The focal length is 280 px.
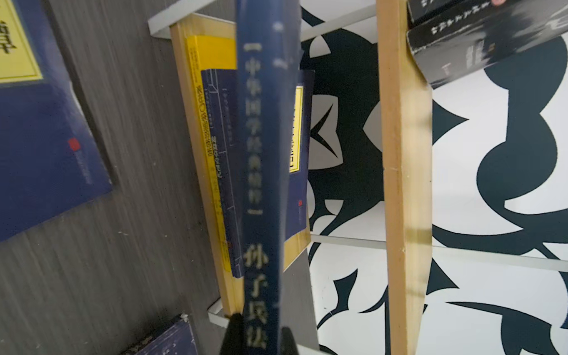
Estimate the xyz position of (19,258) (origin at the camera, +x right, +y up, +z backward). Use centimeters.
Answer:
(-17.1, -4.9, -17.2)

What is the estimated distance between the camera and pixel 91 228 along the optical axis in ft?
0.69

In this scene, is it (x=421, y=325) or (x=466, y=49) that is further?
(x=421, y=325)

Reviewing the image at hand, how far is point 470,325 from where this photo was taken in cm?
47.1

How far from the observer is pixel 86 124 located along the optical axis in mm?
207

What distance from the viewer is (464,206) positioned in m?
0.43

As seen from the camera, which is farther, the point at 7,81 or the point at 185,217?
the point at 185,217

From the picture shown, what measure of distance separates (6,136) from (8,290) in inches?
3.59

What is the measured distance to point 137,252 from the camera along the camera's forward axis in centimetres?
24.1

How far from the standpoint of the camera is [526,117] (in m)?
0.37

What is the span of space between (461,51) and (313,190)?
0.36 m

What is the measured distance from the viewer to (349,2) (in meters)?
0.42

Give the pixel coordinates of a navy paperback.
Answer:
(262,146)

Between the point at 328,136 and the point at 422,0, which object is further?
the point at 328,136

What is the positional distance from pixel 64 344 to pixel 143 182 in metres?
0.12

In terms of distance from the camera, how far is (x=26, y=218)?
15.8 centimetres

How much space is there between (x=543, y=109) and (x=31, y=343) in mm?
546

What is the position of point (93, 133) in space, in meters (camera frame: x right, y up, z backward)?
(-0.148, 0.032, -0.211)
